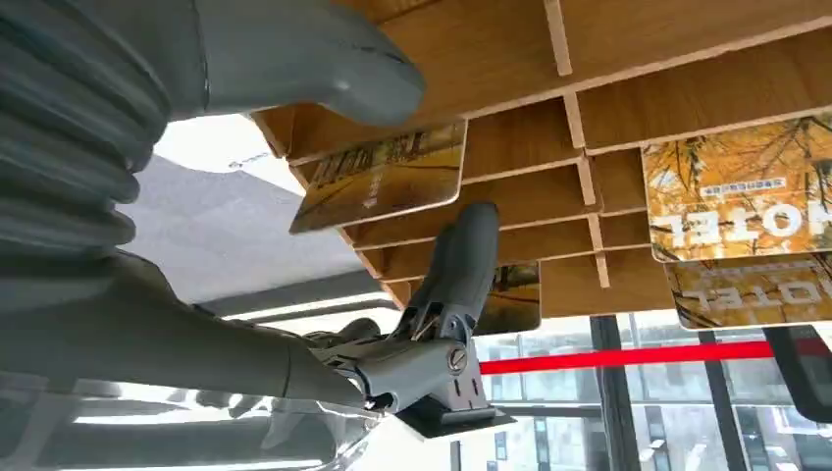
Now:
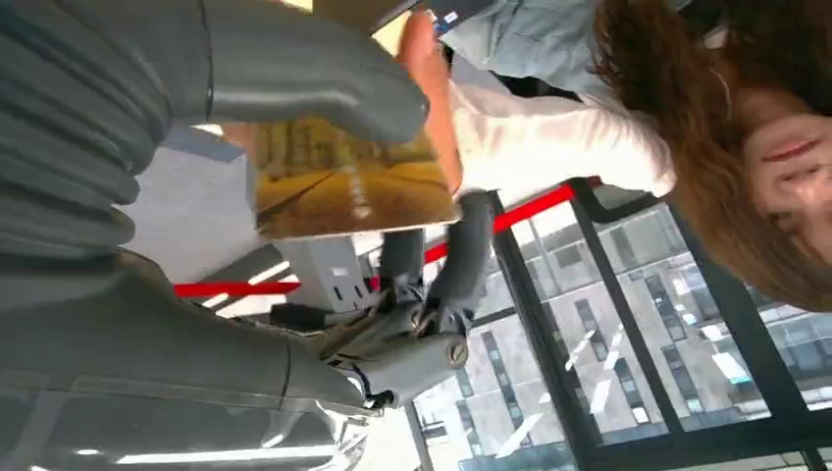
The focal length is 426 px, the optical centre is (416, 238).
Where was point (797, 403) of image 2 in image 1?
out of view
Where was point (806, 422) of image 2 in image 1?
out of view
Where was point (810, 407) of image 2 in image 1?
out of view
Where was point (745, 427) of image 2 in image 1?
out of view
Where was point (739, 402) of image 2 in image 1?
out of view
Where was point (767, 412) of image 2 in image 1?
out of view
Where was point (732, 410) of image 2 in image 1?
out of view
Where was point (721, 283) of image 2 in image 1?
out of view
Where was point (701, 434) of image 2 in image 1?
out of view
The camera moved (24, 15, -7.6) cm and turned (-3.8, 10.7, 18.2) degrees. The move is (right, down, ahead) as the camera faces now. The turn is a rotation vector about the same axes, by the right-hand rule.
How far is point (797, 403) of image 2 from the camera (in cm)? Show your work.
Match in image 1: out of view, so can't triangulate
Estimated depth: about 182.2 cm
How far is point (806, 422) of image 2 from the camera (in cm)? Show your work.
Match in image 1: out of view, so can't triangulate
Estimated depth: about 179.2 cm
